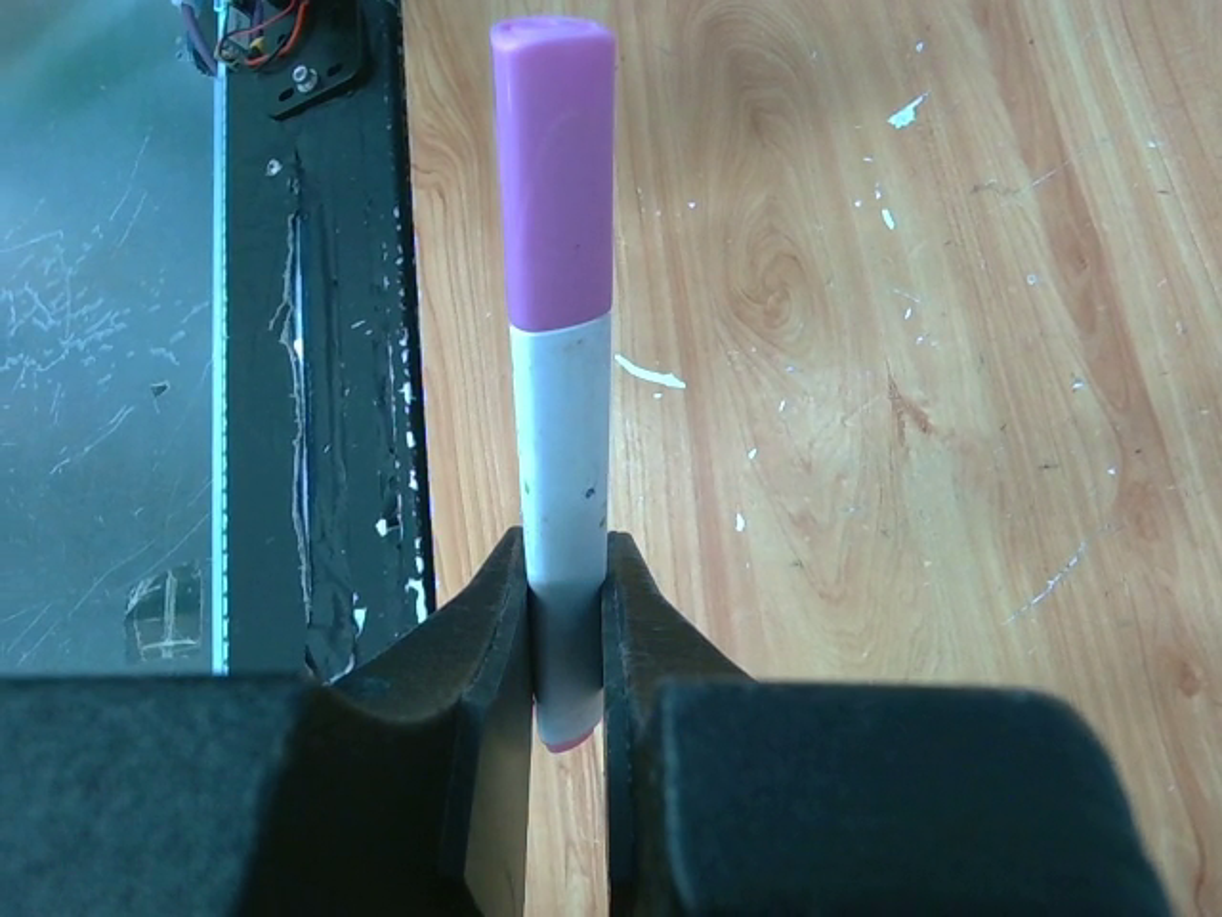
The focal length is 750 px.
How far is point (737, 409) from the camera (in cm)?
28.4
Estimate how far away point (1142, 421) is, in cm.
23.1
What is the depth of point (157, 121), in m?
0.469
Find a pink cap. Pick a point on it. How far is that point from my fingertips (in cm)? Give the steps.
Where the fingertips would meet: pixel (573, 551), depth ≈ 14.9 cm
Pink cap: pixel (554, 62), depth ≈ 6.7 cm
Forward = object depth - fingertip depth = 6.7 - 14.9 = -8.2 cm
Right of the fingertips ≈ 0.2 cm
Down from the fingertips ≈ -5.5 cm
Distance = sqrt(forward^2 + right^2 + down^2) = sqrt((-8.2)^2 + 0.2^2 + (-5.5)^2) = 9.9 cm
